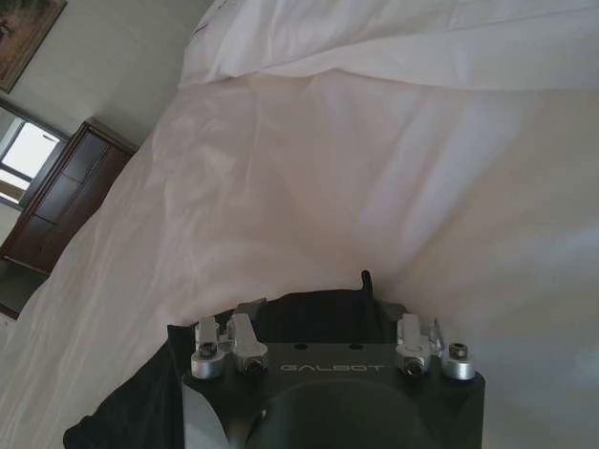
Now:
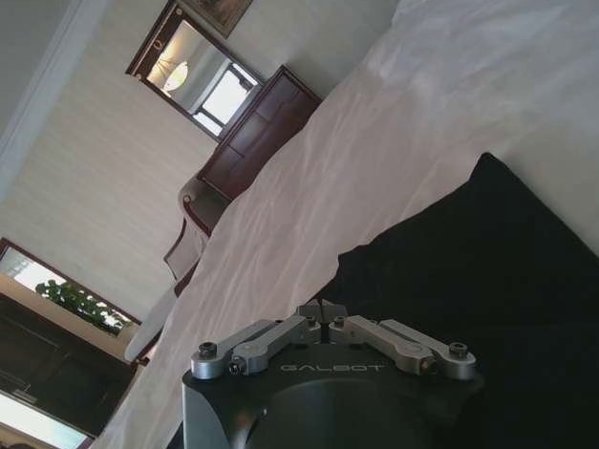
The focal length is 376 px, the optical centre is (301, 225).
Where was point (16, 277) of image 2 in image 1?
out of view
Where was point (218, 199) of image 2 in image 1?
[30, 275]
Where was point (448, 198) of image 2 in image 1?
[150, 362]
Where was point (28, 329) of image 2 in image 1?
out of view
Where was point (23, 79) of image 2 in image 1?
out of view
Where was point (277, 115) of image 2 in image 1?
[89, 174]
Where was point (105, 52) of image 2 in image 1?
out of view
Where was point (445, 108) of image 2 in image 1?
[173, 236]
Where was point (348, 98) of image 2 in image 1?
[132, 182]
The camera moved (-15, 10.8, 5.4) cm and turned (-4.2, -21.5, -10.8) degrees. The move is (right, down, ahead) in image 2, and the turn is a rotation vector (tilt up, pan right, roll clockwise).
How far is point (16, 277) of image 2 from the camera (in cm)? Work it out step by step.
Match in image 1: out of view, so can't triangulate
Estimated depth ≈ 426.0 cm
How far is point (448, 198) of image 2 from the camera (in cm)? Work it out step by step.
Match in image 1: (150, 362)
Lens distortion: small
With the camera's turn undone = (150, 362) rotated by (4.2, 21.5, 10.8) degrees = (281, 307)
Parallax in x = 281 - 448 = -167 px
Pixels from centre = 281 - 301 = -20 px
Depth = (focal length × move right - pixels from centre × move ahead) / parallax = (376 × (-15) - (-20) × 5.4) / (-167) = (-5640 - (-108)) / (-167) = -5532 / (-167) = 33.1 cm
